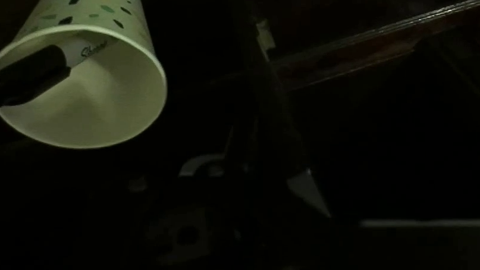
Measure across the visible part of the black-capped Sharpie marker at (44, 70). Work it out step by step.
Actual size ≈ 2.0 cm
Endpoints: (35, 52), (52, 86)
Size in the image = √((52 − 35)² + (86 − 52)²) = 38 px
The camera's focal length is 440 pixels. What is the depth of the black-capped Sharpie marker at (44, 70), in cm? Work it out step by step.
Distance = focal length × actual size / size in the image = 440 × 2.0 / 38 = 23.2 cm
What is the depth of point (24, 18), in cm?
31.5
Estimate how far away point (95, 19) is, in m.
0.229
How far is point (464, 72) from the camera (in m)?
0.383
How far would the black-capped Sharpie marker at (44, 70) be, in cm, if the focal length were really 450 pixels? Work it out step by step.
Distance = focal length × actual size / size in the image = 450 × 2.0 / 38 = 23.7 cm
